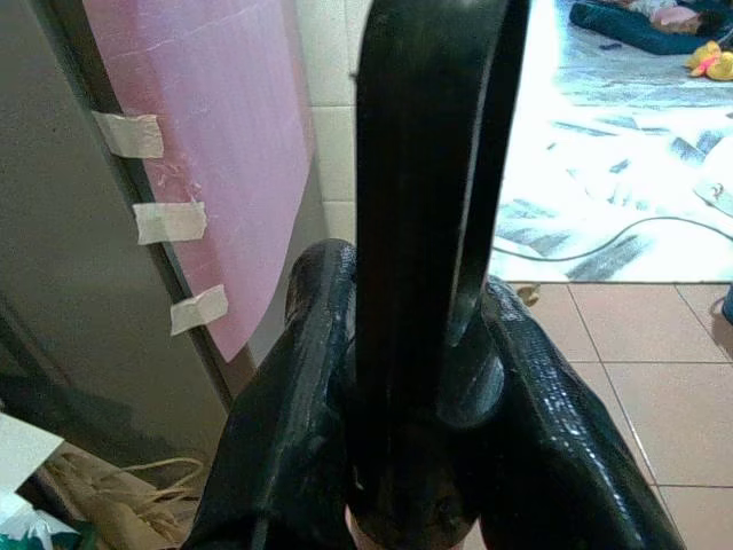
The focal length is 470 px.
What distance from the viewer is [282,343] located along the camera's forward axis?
0.068m

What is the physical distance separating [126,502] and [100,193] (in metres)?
0.538

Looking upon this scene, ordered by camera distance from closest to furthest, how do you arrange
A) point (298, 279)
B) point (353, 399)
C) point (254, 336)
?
point (353, 399), point (298, 279), point (254, 336)

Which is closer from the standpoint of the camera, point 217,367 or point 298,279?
point 298,279

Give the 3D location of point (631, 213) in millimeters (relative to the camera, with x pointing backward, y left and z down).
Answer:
(-1534, -864, -198)

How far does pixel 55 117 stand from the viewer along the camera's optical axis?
13.14 inches

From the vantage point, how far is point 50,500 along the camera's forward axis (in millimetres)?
582

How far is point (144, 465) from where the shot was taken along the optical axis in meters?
0.724

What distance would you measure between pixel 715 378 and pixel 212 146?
44.97 inches

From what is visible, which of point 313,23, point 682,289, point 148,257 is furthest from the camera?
point 682,289

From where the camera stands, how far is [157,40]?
322 mm

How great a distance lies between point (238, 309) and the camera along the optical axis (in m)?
0.467

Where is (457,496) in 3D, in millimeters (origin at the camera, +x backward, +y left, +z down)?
(-65, -12, 31)

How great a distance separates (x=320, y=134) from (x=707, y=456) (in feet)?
3.347

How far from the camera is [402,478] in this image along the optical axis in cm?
6.4

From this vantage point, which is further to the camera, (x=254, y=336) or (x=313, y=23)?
(x=313, y=23)

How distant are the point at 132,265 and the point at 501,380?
16.78 inches

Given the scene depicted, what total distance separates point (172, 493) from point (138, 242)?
0.530 meters

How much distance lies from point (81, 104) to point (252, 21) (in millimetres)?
261

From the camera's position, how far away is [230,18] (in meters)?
0.452

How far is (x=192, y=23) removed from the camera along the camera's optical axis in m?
0.371

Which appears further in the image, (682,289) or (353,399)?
(682,289)

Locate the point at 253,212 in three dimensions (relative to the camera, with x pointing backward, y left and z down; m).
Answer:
(-0.512, 0.126, -0.067)
